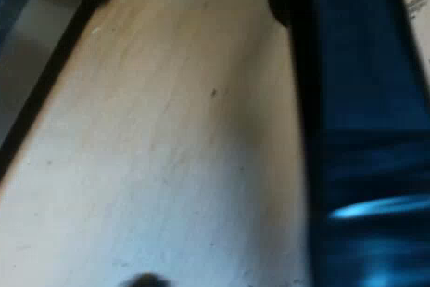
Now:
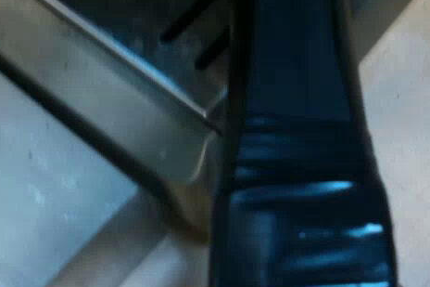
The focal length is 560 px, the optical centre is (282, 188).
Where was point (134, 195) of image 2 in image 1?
out of view
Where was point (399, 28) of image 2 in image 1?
[7, 193]
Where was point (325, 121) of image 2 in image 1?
moved
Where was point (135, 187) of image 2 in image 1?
out of view
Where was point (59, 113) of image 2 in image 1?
out of view
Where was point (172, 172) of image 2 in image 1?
out of view
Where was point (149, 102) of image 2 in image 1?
out of view
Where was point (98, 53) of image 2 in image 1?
out of view
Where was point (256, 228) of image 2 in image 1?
moved
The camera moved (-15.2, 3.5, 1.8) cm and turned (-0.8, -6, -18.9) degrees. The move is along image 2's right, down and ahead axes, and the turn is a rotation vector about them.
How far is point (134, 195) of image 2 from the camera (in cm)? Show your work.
Match in image 1: out of view, so can't triangulate
Estimated depth: about 18.5 cm
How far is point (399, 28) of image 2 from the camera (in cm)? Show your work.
Match in image 1: (7, 193)
Lens distortion: small
Corrected for the turn = (7, 193) rotated by (0.8, 6, 18.9) degrees = (89, 109)
Disparity in x = 89 - 399 = -310 px
Pixels from centre = 89 - 282 = -193 px
Depth = (focal length * move right - pixels from centre * move ahead) / disparity = (560 * (-15.2) - (-193) * 1.8) / (-310) = (-8512 - (-347.4)) / (-310) = -8164.6 / (-310) = 26.3 cm
